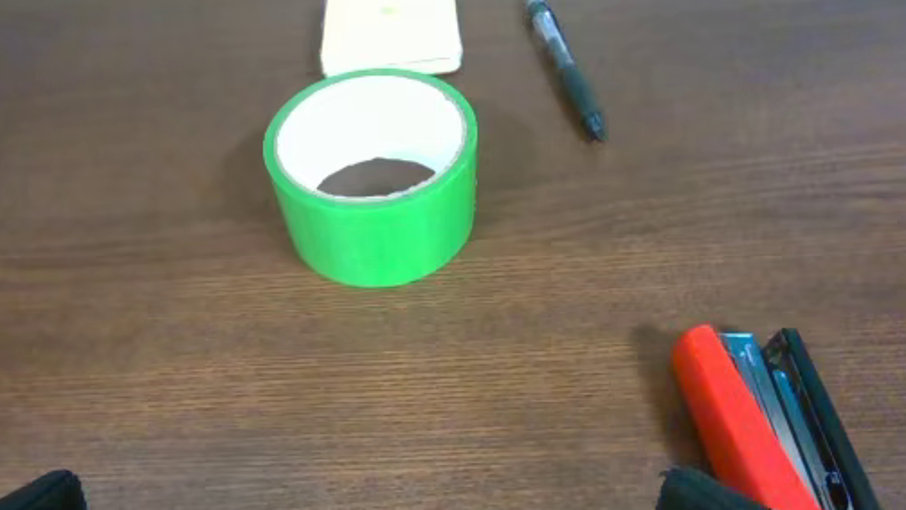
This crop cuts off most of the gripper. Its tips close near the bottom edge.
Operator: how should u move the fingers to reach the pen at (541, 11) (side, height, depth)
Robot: Right 9.7 centimetres, up 7.1 centimetres and forward 32.2 centimetres.
